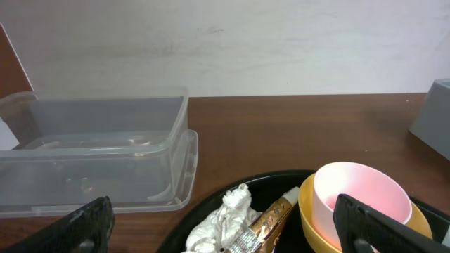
Suppose you drive the end effector forward by 6 centimetres. Would you still come up short of the napkins @ [225, 219]?
=> yes
Determine, in the wrist camera frame, whether the TCP must shift up or down to point straight at the napkins @ [225, 219].
=> down
